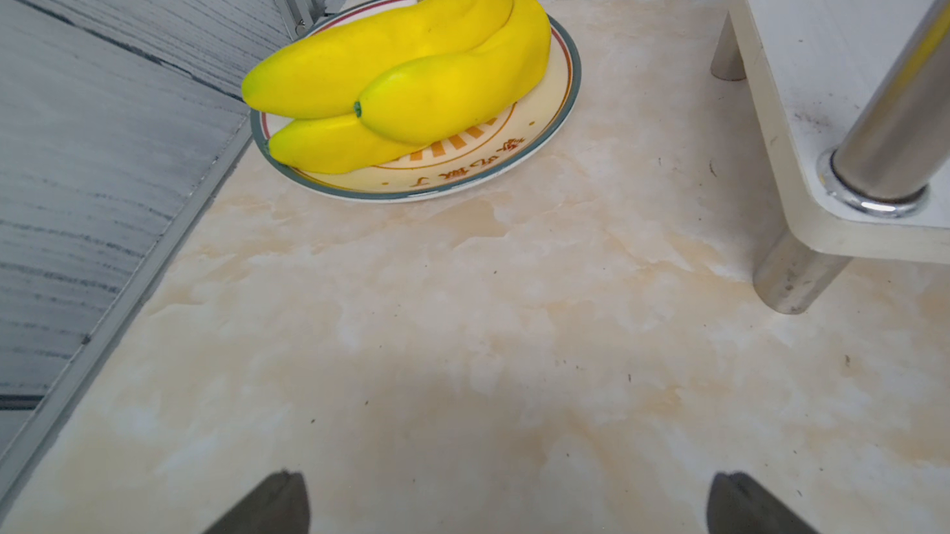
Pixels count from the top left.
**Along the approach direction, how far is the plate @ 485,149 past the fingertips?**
Approx. 6.9 in.

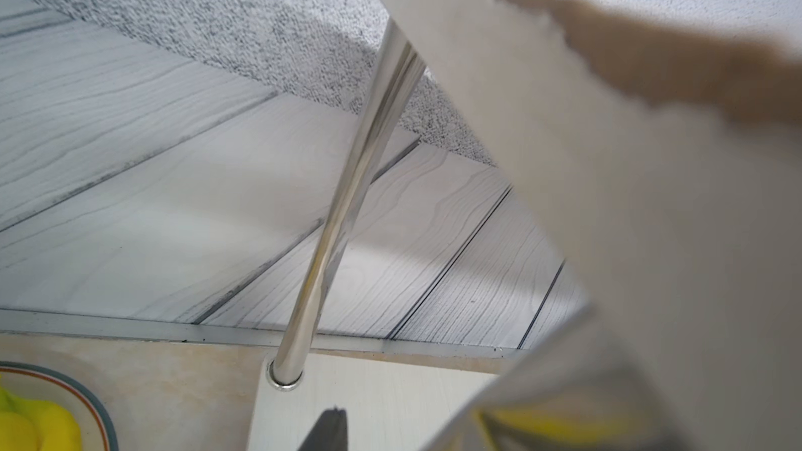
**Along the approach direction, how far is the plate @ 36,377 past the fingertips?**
Approx. 4.4 in.

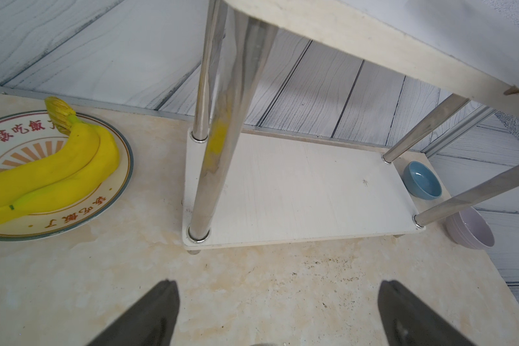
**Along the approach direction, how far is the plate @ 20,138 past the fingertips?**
Approx. 9.3 in.

